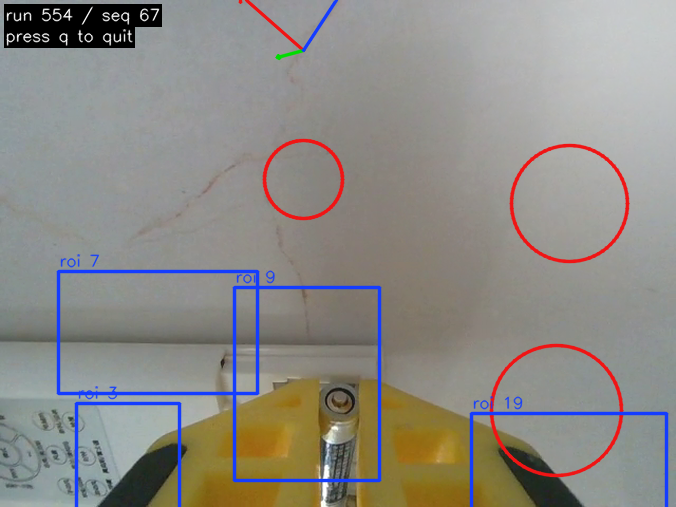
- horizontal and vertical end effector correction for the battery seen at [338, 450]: left 1 mm and down 7 mm
